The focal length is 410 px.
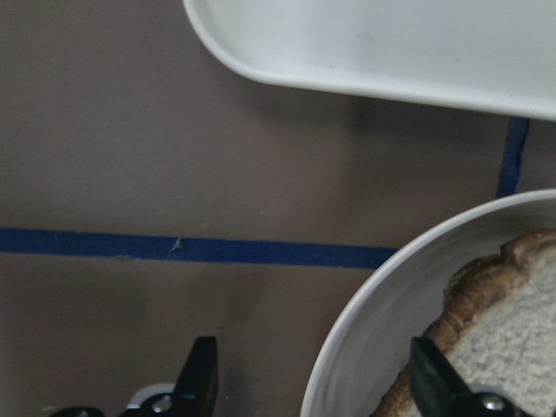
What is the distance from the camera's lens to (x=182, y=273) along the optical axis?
0.173 m

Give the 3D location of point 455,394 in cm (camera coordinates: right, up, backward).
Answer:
(4.6, -5.0, -11.0)

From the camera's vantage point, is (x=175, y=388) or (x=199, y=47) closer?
(x=175, y=388)

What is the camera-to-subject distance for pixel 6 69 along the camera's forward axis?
0.149m

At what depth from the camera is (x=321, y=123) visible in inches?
6.56

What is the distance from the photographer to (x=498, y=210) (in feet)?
0.546

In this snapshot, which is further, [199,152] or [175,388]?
[199,152]

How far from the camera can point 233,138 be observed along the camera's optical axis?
164mm

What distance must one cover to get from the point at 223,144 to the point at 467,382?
14.3cm

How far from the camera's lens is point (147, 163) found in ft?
0.532

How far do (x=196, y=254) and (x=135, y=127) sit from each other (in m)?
0.057

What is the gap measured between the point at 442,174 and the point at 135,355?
15.5 centimetres

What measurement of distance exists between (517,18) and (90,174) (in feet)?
0.608

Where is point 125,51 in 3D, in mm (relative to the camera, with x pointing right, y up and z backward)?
(-60, 59, -152)

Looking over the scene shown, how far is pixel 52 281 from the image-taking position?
0.167 meters

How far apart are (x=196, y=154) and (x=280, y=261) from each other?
57mm

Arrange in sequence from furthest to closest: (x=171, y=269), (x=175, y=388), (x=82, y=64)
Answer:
(x=171, y=269), (x=82, y=64), (x=175, y=388)

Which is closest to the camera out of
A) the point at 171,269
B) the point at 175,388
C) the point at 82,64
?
the point at 175,388

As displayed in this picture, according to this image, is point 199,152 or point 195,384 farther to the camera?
point 199,152

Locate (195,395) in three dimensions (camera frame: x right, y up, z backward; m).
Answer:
(-0.024, -0.050, -0.108)

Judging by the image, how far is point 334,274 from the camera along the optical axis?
0.182 meters

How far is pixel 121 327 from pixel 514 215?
17.3cm

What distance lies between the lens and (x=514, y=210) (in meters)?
0.168
